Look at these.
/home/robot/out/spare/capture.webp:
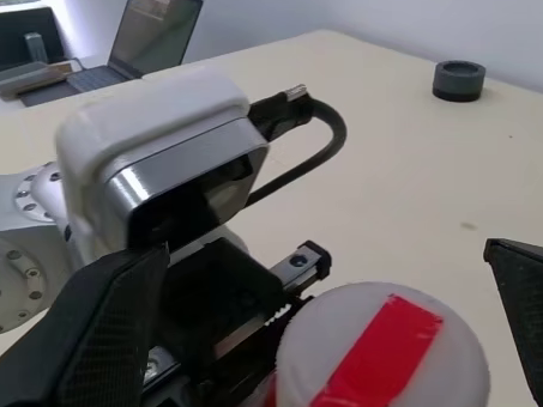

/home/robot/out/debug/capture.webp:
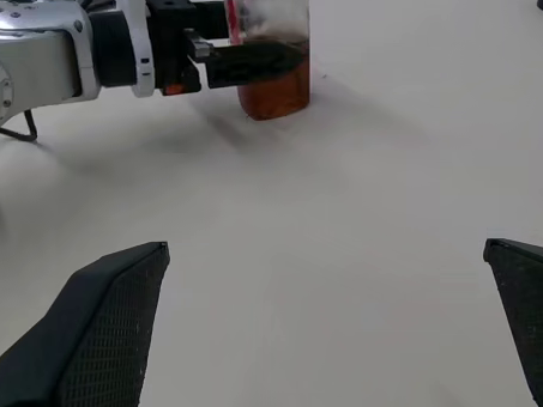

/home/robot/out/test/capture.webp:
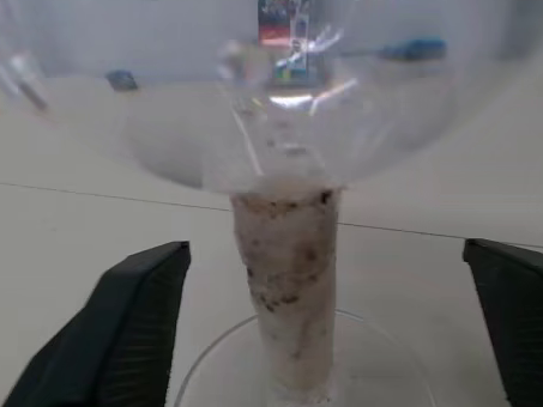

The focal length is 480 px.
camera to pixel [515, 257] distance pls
It's about 3.3 inches away.
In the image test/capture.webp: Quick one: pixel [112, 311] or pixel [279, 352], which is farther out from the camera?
Pixel [279, 352] is more distant.
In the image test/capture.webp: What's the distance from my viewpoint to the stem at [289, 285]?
The stem at [289, 285] sits about 3.2 inches away.
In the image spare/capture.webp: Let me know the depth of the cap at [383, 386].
That's 3.2 inches.
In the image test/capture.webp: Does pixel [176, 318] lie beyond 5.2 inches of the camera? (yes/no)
No.
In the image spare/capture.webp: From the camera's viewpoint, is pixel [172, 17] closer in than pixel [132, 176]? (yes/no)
No.
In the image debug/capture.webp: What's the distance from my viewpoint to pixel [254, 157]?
14.5 inches from the camera.
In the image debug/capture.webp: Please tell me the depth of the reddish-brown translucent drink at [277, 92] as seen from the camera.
The camera is 14.9 inches from the reddish-brown translucent drink at [277, 92].
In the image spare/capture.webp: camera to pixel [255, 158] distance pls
Looks like 5.0 inches.
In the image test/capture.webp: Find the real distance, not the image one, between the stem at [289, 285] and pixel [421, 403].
I get 2.9 inches.
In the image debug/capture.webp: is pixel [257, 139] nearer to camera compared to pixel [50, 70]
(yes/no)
No.
